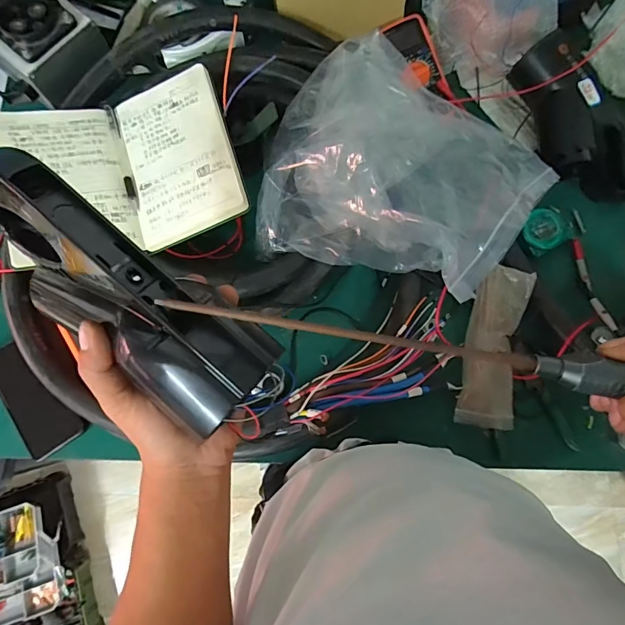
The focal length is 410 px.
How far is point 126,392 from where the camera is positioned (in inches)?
9.98

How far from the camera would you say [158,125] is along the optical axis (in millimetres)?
532

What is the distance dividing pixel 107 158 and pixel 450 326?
49.8 centimetres

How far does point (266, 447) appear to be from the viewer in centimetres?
51.8

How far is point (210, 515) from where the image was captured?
28.6 cm

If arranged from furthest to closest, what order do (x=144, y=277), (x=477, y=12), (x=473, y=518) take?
(x=477, y=12), (x=473, y=518), (x=144, y=277)

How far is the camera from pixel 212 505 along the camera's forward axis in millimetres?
288

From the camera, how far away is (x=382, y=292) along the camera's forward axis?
574 mm

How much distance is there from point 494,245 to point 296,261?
0.25 meters

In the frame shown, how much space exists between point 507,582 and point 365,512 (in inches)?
4.28

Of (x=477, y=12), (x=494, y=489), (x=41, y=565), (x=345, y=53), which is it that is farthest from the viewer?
(x=41, y=565)

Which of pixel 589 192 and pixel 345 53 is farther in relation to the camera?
pixel 589 192

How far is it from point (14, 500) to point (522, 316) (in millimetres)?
1388

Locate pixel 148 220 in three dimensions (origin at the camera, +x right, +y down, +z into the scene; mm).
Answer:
(-204, -115, 515)

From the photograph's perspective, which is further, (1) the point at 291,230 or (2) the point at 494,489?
(1) the point at 291,230

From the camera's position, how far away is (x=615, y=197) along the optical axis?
1.902 feet

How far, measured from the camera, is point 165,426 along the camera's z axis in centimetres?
26.6

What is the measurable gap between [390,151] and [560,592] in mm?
478

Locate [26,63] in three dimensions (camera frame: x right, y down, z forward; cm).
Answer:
(-37.1, -32.3, 53.4)

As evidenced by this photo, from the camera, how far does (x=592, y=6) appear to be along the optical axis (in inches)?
24.83

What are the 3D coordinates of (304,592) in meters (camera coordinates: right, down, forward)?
(-0.005, 0.174, 0.256)

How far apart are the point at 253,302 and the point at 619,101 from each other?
59.3 cm
